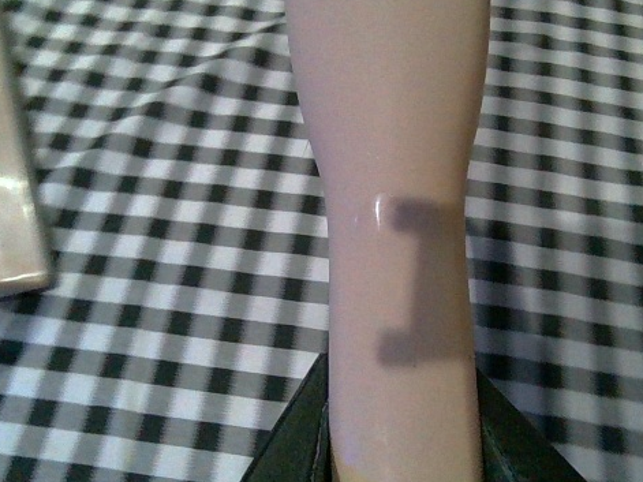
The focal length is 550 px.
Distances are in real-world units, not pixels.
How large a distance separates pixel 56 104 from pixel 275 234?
0.13m

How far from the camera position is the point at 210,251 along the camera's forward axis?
0.23 meters

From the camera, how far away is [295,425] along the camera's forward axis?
3.06 inches

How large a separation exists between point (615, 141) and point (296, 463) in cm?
24.6

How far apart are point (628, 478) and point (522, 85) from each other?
186 mm

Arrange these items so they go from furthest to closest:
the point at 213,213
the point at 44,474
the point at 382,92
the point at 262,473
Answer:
the point at 213,213 > the point at 44,474 > the point at 382,92 > the point at 262,473

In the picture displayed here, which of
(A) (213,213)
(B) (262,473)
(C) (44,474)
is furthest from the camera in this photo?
(A) (213,213)

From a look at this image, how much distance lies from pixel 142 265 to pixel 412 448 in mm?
178

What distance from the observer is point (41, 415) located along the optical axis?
20.0 centimetres

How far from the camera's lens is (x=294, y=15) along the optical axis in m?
0.10

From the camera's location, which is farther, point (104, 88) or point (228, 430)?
point (104, 88)

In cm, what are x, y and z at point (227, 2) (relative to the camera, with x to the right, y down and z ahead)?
(-5.2, -13.3, 30.6)

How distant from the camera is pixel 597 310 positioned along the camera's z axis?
0.701ft

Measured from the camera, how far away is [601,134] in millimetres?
257

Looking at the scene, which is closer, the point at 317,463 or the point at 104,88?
the point at 317,463

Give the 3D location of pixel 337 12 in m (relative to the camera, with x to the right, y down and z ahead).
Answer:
(0.003, -0.041, 0.099)

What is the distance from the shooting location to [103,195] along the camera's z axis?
0.805ft

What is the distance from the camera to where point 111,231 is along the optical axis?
237mm

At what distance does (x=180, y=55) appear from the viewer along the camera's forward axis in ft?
0.94

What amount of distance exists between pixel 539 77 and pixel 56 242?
0.800 ft

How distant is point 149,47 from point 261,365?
0.601 ft

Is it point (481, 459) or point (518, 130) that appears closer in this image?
point (481, 459)

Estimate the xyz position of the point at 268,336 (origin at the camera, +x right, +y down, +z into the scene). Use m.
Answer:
(-0.021, 0.037, 0.212)
